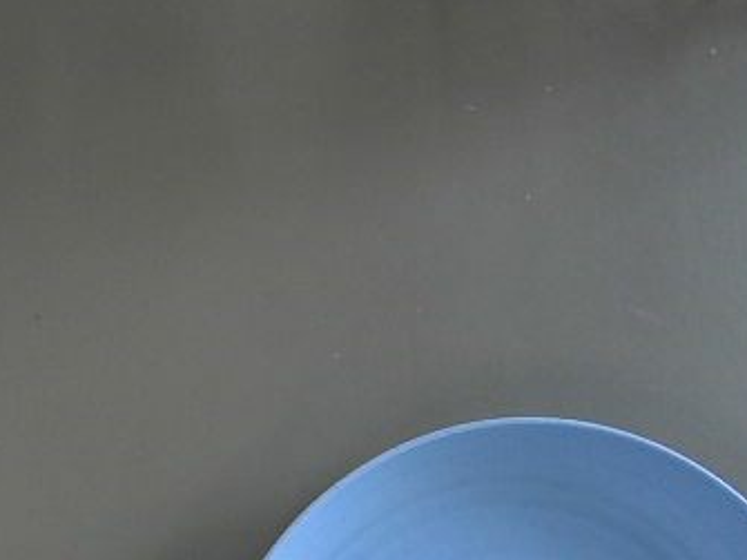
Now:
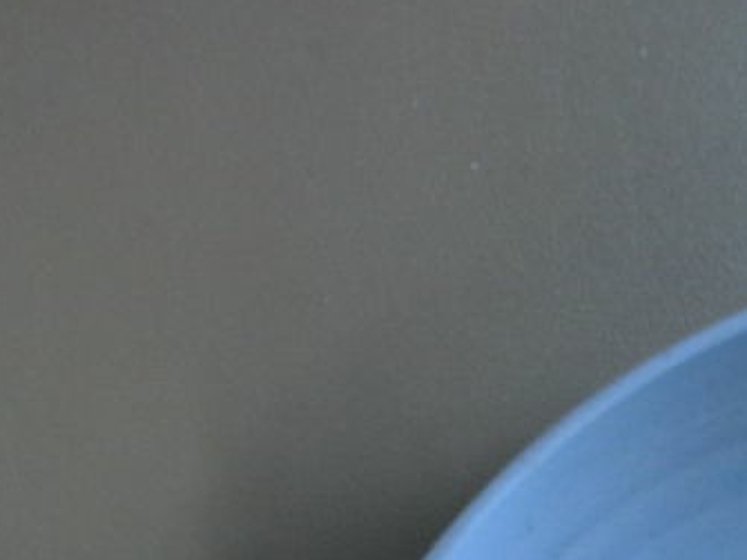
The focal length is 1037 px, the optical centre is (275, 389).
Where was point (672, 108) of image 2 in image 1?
[430, 334]
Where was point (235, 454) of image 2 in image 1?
[213, 478]
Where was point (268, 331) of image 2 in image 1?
[233, 423]
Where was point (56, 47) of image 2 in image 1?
[147, 285]
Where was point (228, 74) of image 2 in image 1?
[225, 303]
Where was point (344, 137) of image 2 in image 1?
[276, 336]
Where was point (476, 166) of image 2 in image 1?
[336, 354]
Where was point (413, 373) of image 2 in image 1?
[299, 448]
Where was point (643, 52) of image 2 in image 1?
[418, 308]
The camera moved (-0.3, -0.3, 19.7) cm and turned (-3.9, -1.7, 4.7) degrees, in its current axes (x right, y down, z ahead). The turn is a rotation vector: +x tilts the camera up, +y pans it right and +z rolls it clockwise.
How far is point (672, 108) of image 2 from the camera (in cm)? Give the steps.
Match in image 1: (430, 334)
Lens distortion: small
Corrected for the turn = (430, 334) rotated by (3.9, 1.7, -4.7) degrees = (455, 249)
Disparity in x = 455 - 672 = -217 px
Pixels from centre = 455 - 275 = 180 px
Depth = (focal length × move right - pixels from centre × move ahead) / disparity = (1037 × (-0.3) - 180 × 19.7) / (-217) = (-311.1 - 3546) / (-217) = -3857.1 / (-217) = 17.8 cm
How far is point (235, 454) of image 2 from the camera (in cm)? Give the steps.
Match in image 1: (213, 478)
Lens distortion: small
Corrected for the turn = (213, 478) rotated by (3.9, 1.7, -4.7) degrees = (249, 411)
Disparity in y = 411 - 454 = -43 px
Pixels from centre = 411 - 389 = 22 px
Depth = (focal length × move down - pixels from centre × move ahead) / disparity = (1037 × (-0.3) - 22 × 19.7) / (-43) = (-311.1 - 433.4) / (-43) = -744.5 / (-43) = 17.3 cm
